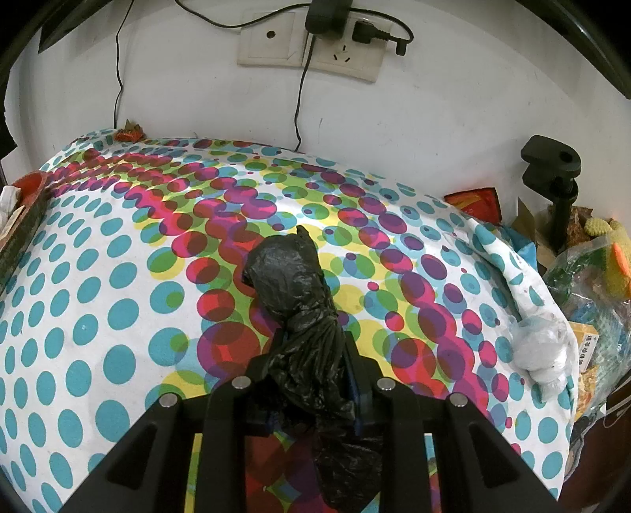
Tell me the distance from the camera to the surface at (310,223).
approximately 20.1 cm
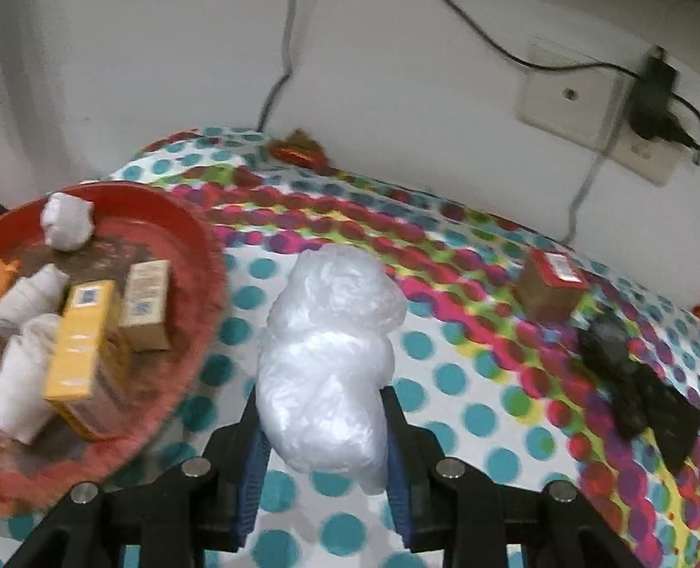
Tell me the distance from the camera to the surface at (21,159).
approximately 82.2 cm
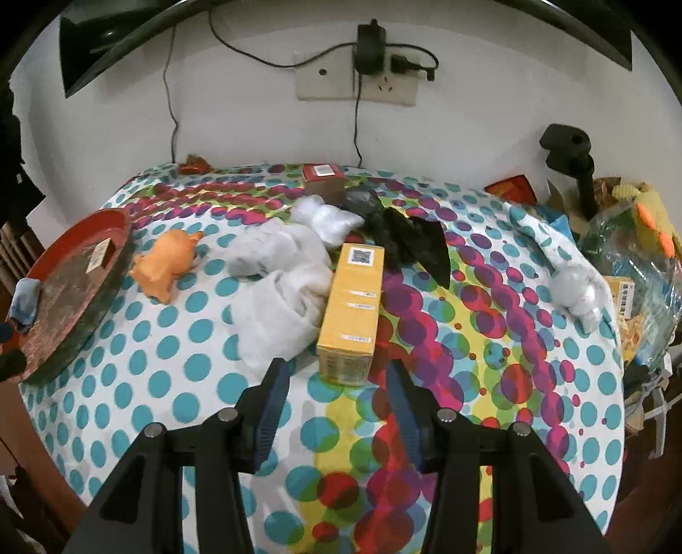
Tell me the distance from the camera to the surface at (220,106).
approximately 32.8 cm
